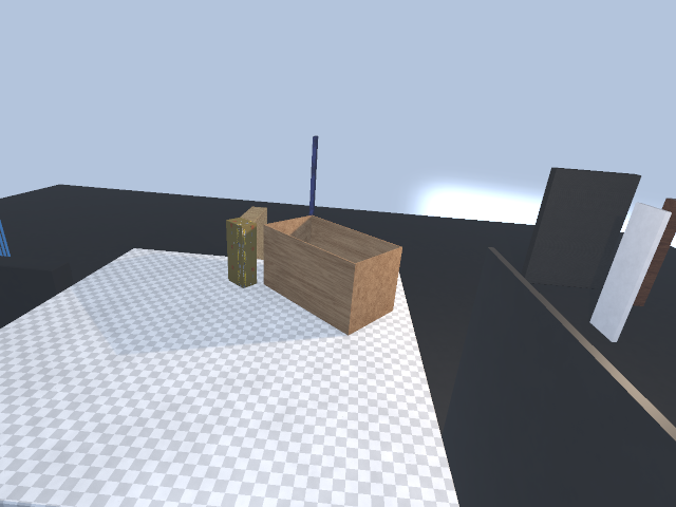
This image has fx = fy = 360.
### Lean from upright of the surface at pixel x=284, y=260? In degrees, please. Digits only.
0

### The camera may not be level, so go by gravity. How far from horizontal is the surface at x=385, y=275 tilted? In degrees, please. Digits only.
90

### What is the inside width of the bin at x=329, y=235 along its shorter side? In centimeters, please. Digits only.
17.5

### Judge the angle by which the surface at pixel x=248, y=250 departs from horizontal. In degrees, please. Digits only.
90

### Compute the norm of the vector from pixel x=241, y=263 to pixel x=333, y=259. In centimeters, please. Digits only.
31.2

